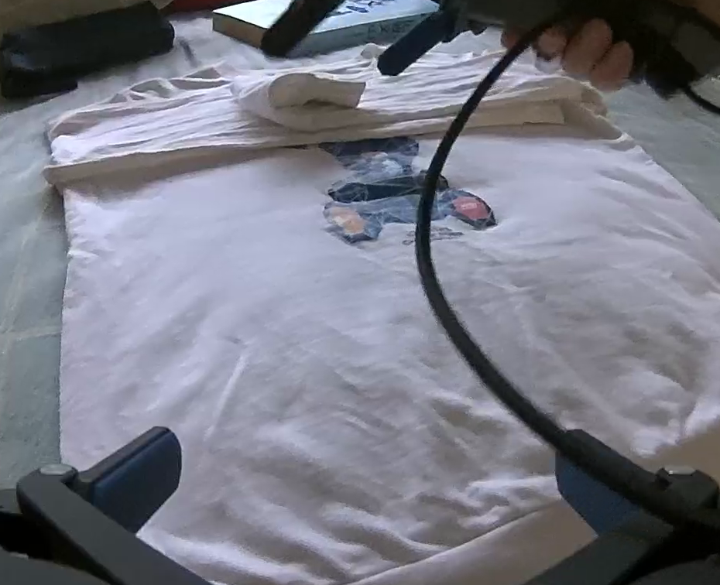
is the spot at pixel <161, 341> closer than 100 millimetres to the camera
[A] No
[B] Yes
[A]
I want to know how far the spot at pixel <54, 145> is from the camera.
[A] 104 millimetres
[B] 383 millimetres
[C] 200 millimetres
[B]
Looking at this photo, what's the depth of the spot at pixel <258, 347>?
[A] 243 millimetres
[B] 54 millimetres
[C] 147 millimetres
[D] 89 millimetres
[A]
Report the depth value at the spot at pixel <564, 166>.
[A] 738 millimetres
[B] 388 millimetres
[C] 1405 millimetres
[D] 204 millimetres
[B]
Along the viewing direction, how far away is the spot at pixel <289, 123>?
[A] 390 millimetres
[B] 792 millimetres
[A]
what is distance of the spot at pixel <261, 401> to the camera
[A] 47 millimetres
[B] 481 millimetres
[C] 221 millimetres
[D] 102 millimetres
[C]
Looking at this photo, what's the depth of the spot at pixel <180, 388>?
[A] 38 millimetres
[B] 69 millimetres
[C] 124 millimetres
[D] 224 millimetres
[D]
